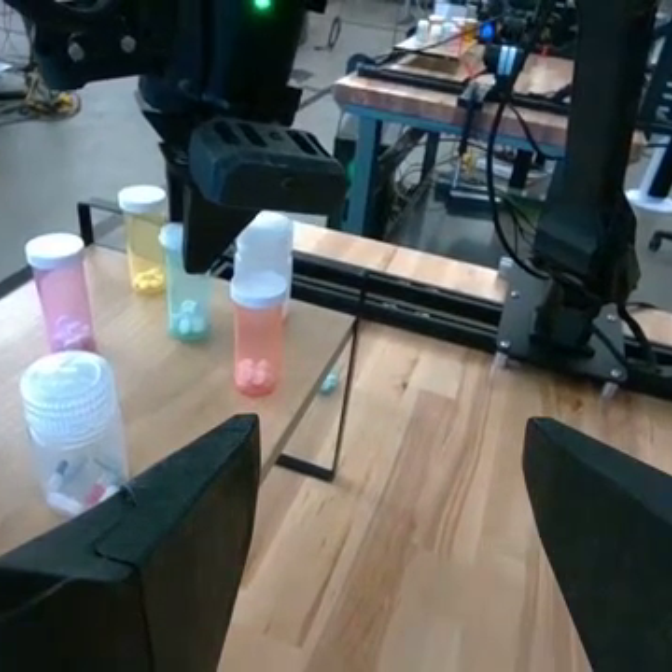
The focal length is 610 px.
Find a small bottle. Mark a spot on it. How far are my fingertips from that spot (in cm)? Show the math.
Where the fingertips would meet: pixel (405, 447), depth ≈ 11.0 cm
Small bottle: pixel (56, 249), depth ≈ 29.4 cm
Forward = object depth − fingertip depth = 29.4 − 11.0 = 18.4 cm
Right of the fingertips ≈ -15.3 cm
Down from the fingertips ≈ -6.4 cm
Distance = √(forward² + right² + down²) = √(18.4² + (-15.3)² + (-6.4)²) = 24.8 cm
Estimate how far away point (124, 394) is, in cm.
30.1
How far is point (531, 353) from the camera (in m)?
0.595
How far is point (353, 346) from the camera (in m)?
0.590
